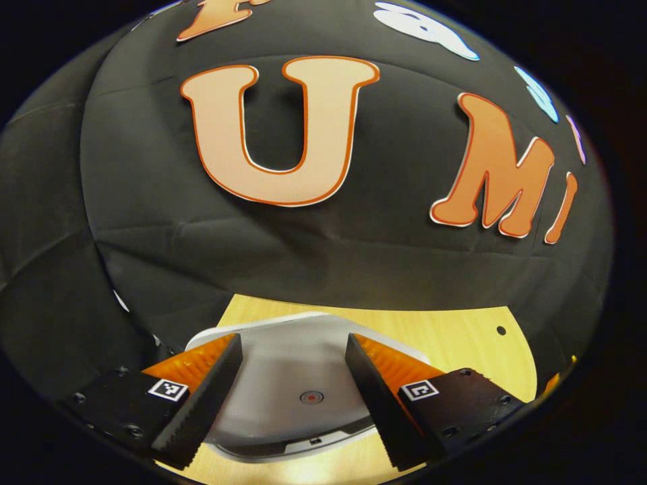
Query: In the actual world, the spot at 236,278 is how far from the spot at 439,145? I need it in mm.
Result: About 611 mm.
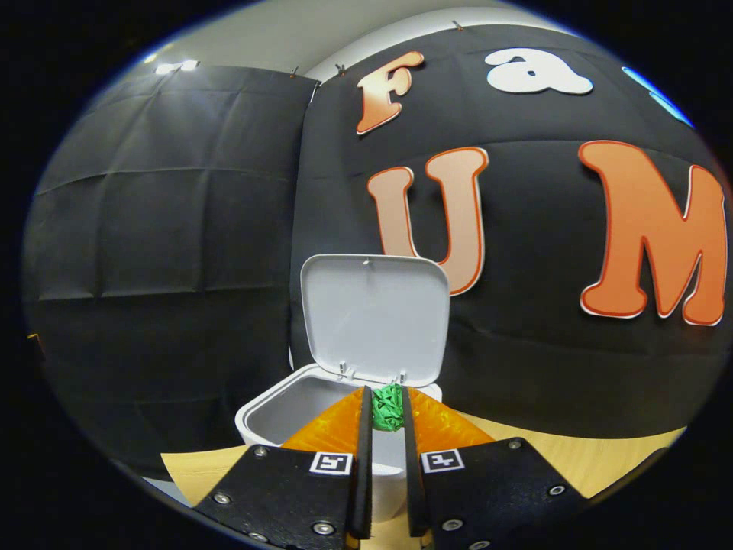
Query: In the actual world, the spot at 519,194 is how far from the spot at 188,302? I need it in mm.
Result: About 764 mm.
